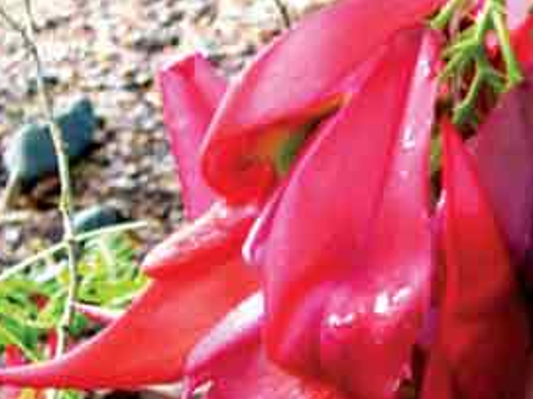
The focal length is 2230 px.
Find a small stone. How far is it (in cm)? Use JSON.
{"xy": [42, 150], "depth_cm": 196.6}
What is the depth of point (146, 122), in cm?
211.1
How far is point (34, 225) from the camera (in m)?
1.906
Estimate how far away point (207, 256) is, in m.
0.709
